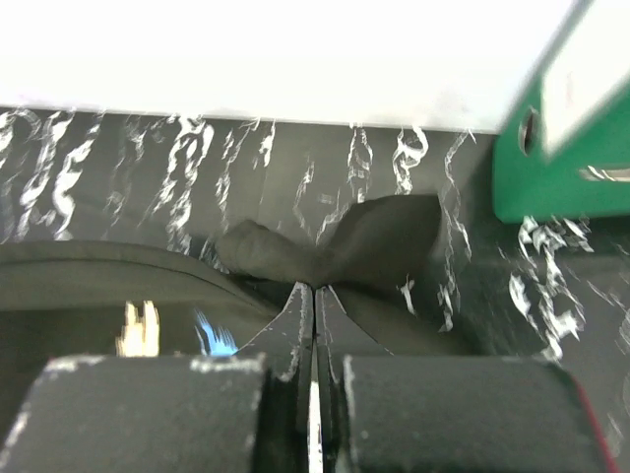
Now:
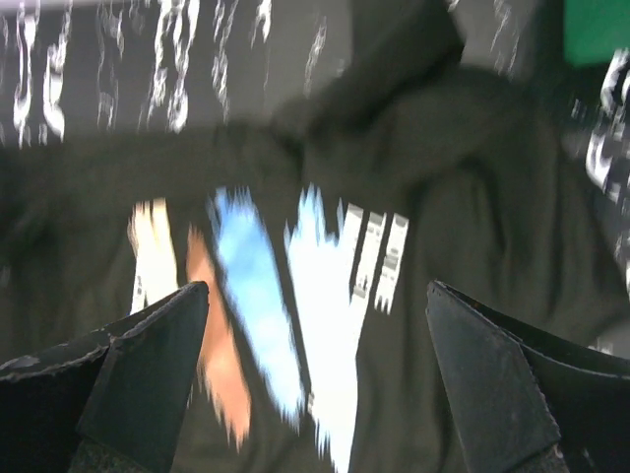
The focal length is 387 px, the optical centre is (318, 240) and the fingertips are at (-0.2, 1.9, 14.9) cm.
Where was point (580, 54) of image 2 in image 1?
[504, 216]
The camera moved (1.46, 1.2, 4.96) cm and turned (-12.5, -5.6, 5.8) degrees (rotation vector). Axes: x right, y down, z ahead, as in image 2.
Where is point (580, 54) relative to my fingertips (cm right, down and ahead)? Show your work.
Match in image 1: (504, 216)
Lens distortion: small
Corrected for the turn = (504, 216) rotated by (12.5, 5.6, -5.8) degrees = (555, 102)
Shift in y = 102 - 54 = 48 px
Pixels from centre = 102 - 240 = -138 px
Depth = (focal length × move down - pixels from centre × move ahead) / shift = (387 × 1.2 - (-138) × 4.96) / 48 = (464.4 - (-684.48)) / 48 = 1148.88 / 48 = 23.9 cm
Right of the camera ≈ 16.4 cm
Down from the camera ≈ -11.7 cm
From the fingertips = (right, down, depth) - fingertips = (16.4, -11.7, 23.9) - (-0.2, 1.9, 14.9) = (16.6, -13.6, 9.0) cm
Would the fingertips close on that exact spot? no
